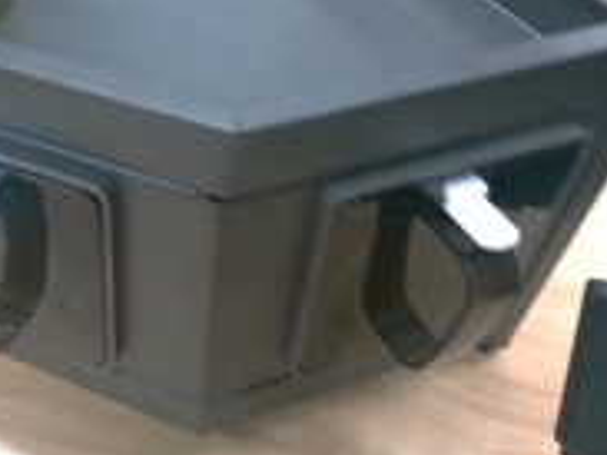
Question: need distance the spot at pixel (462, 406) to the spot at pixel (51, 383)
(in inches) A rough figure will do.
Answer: The distance is about 6 in.

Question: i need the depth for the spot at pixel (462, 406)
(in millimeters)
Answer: 283 mm or so.

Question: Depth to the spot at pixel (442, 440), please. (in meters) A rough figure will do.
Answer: Roughly 0.27 m.

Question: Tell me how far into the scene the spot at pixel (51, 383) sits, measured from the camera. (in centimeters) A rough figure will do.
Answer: Approximately 26 cm.

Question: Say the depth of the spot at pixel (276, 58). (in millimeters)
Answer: Depth: 220 mm.

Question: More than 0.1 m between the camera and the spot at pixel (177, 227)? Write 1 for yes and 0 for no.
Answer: 1

